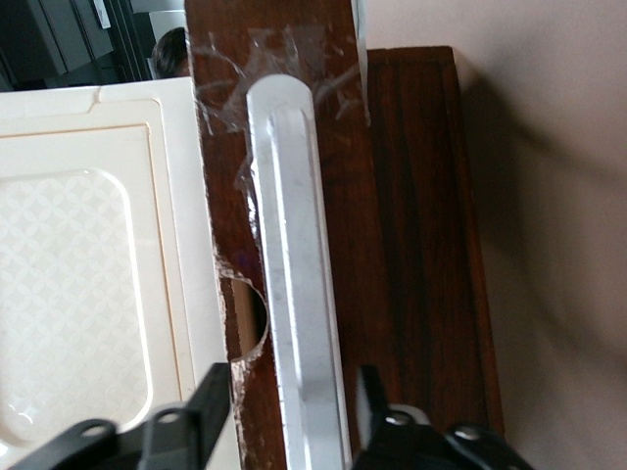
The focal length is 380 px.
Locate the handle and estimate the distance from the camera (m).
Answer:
(296, 265), 0.152 m

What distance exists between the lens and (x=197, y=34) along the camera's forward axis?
180mm

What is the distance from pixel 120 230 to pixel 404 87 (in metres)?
0.253

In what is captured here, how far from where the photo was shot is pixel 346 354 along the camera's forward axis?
189 millimetres

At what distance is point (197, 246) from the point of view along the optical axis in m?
0.304

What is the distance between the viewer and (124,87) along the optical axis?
297 millimetres

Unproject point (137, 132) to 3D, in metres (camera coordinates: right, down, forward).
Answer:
(-0.141, -0.085, 0.299)

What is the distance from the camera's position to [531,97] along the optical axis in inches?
8.75

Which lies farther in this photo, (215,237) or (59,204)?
(59,204)

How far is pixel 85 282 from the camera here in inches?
11.68

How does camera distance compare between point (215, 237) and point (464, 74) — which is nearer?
point (215, 237)

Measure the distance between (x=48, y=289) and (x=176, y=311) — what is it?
0.100 meters

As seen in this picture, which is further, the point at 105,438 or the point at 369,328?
the point at 369,328

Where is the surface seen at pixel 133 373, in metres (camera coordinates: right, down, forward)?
(-0.145, 0.106, 0.299)

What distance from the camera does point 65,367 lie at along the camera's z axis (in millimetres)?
295

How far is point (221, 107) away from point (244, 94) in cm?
1.2

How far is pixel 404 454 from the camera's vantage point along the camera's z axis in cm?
9.4

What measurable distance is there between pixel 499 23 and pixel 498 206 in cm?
11.8
